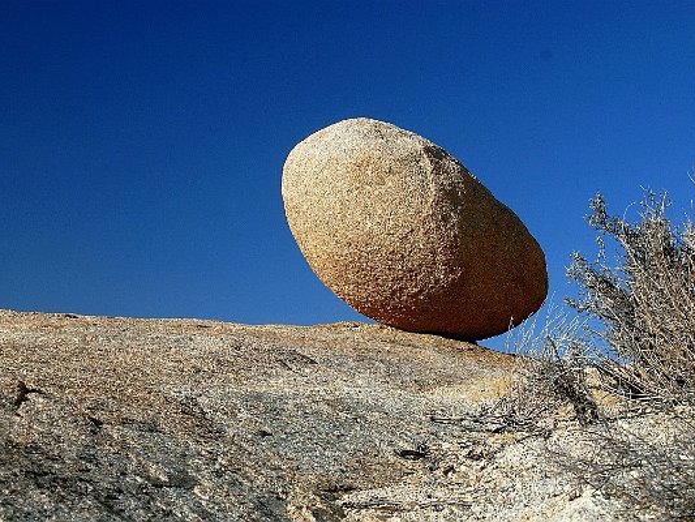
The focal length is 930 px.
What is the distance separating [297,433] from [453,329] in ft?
18.0

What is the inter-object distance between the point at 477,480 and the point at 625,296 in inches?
73.6

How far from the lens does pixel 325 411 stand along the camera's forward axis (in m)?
5.62

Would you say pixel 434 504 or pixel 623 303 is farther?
pixel 623 303

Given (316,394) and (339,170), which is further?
(339,170)

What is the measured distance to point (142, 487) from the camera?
12.6 ft

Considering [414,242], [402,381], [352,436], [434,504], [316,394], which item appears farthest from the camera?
[414,242]

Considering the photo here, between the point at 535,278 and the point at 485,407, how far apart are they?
199 inches

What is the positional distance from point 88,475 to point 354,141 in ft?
21.8

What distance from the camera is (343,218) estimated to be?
9.76 metres

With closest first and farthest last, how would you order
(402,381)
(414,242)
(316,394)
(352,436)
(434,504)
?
1. (434,504)
2. (352,436)
3. (316,394)
4. (402,381)
5. (414,242)

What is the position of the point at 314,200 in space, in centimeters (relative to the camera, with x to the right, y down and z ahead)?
(-35, -65, 995)

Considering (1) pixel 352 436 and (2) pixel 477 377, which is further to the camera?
(2) pixel 477 377

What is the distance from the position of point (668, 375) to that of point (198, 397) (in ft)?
9.04

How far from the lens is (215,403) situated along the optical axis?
5572mm

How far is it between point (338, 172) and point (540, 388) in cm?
499

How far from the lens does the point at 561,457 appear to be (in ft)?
13.7

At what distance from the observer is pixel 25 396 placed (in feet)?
16.4

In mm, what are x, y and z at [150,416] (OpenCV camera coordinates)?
(-1053, 834, 4997)

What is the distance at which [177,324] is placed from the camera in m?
9.51

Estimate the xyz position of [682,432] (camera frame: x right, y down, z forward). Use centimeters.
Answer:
(133, 68, 364)

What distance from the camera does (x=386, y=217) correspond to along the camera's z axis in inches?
379

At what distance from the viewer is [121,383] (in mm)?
5848
